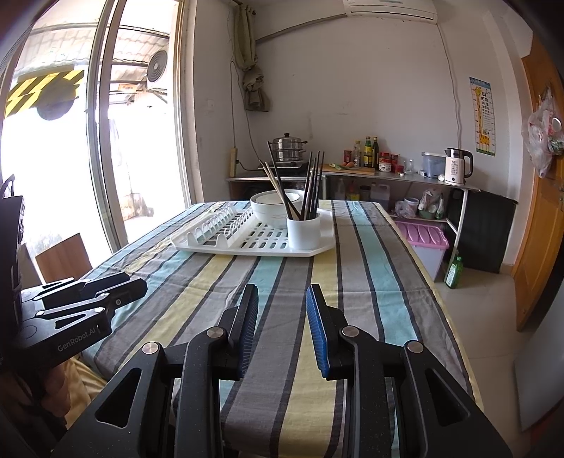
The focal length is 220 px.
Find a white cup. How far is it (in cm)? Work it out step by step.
Position in the image: (304, 234)
Opposite edges: (288, 234), (320, 231)
Apparent size = √((320 − 288)² + (234 − 231)²) = 32 px
True size ≈ 6.3 cm
Distance = focal length × true size ÷ apparent size = 220 × 6.3 ÷ 32 = 43.3 cm
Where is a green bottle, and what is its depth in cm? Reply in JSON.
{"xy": [455, 269], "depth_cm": 113.2}
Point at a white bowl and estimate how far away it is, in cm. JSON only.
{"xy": [267, 205], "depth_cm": 49.5}
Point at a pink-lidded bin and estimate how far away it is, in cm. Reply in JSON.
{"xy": [427, 240], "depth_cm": 121.8}
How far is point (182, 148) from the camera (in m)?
1.28
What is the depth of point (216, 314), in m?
0.28
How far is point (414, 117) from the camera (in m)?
1.28
